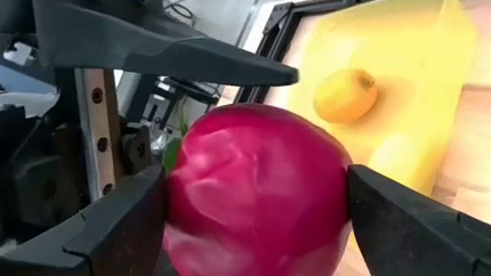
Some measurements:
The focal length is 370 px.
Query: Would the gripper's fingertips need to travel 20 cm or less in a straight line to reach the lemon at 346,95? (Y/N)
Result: N.
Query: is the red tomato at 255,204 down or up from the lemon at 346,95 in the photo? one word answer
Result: Down.
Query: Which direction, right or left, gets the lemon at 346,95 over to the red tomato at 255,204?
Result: Left.
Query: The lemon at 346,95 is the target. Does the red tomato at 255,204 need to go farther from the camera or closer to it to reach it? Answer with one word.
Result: Farther.
